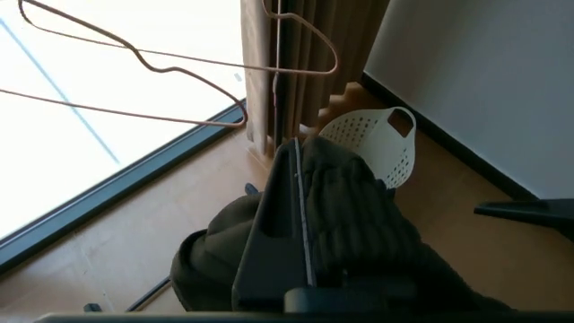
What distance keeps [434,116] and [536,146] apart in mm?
480

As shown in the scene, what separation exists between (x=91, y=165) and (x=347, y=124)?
3.838ft

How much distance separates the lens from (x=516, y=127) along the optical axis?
1.365m

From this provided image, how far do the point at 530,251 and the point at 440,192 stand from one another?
44.0cm

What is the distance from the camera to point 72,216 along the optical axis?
1.233 metres

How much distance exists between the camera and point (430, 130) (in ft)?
5.479

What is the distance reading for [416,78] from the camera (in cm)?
159.0

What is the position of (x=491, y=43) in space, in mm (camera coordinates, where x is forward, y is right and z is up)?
(1261, 903, 514)

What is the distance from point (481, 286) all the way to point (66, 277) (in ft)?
5.524

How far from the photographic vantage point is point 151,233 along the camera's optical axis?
1.254 metres

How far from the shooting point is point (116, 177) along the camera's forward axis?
136.1 cm

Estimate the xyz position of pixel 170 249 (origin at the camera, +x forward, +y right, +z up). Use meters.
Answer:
(1.218, -0.468, -0.368)

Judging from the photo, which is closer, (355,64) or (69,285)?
(69,285)

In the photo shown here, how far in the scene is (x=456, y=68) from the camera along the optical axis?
1.420 m

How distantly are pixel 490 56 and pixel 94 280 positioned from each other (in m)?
1.912

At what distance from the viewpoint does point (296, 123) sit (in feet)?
4.761

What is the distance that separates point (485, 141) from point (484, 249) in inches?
22.17

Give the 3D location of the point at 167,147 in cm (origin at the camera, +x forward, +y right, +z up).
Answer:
(147.2, -58.3, 7.1)

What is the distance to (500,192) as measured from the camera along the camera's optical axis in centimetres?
147.8
